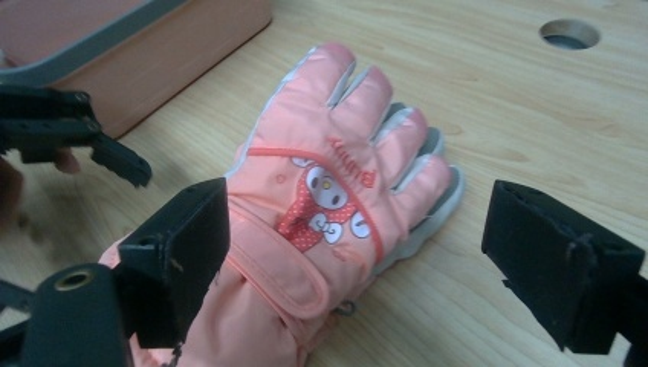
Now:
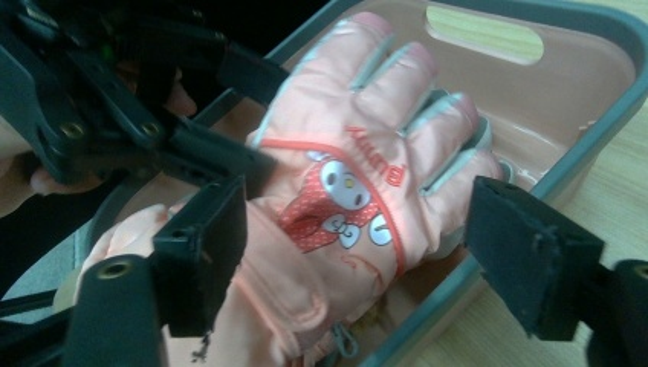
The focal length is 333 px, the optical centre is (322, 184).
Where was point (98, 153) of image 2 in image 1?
moved
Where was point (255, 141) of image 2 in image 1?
moved
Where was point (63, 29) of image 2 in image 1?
out of view
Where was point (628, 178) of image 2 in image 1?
[289, 20]
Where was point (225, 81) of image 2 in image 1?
moved
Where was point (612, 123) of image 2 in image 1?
out of view
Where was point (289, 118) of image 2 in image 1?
moved
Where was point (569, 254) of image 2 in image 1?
on the gripper
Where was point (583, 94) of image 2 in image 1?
out of view
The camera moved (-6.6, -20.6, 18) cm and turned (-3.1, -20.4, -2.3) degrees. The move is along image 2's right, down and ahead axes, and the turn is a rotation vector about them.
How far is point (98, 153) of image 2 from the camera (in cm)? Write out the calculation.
Match in image 1: it moved, so can't triangulate
Depth ≈ 9.0 cm
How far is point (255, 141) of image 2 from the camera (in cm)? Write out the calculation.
Match in image 1: it moved, so can't triangulate
Depth ≈ 14.4 cm
